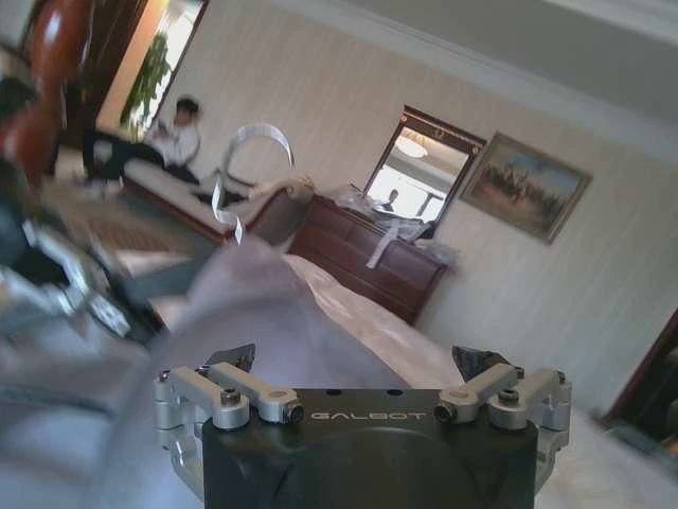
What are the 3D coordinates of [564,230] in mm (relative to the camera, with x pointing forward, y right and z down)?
(3255, 1815, -213)

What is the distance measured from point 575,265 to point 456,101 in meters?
1.654

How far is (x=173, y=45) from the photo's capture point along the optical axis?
14.991 ft

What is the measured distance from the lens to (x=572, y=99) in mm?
3249

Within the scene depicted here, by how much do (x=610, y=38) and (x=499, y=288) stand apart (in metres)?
1.848

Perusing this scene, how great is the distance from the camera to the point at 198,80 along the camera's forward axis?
4221 millimetres

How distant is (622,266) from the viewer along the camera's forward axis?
313.7 cm

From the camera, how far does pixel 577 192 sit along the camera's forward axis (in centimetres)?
322.2

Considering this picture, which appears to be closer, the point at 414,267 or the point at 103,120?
the point at 414,267

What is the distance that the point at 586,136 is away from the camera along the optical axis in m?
3.217

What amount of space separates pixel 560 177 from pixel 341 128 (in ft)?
6.165

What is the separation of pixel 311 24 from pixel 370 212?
1.996m

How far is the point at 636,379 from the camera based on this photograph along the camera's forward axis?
9.914 feet

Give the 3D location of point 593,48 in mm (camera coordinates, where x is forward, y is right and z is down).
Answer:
(2614, 1653, -1335)

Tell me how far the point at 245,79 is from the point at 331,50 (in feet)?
2.945

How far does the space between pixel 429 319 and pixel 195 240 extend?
2.187 m

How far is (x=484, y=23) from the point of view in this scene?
295.2 cm

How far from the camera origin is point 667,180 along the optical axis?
10.052ft

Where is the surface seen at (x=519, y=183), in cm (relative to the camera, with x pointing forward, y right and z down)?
(333.8, 149.8, -59.6)

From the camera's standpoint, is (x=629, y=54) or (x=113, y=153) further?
(x=113, y=153)

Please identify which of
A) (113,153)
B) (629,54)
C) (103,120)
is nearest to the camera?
(629,54)

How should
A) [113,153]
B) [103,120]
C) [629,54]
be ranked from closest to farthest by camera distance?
1. [629,54]
2. [113,153]
3. [103,120]

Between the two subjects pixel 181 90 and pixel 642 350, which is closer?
pixel 642 350
